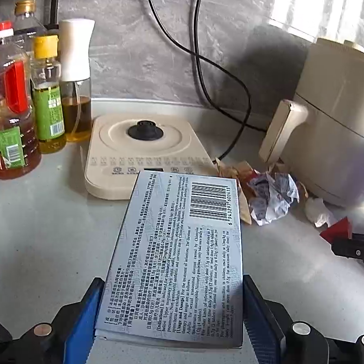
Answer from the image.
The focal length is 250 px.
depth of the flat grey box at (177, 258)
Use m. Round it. Around 0.12 metres
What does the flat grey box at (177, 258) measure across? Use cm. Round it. Around 6 centimetres
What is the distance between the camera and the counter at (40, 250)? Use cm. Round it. Around 23 centimetres
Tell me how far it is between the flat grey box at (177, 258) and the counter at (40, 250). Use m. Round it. Around 0.18 metres
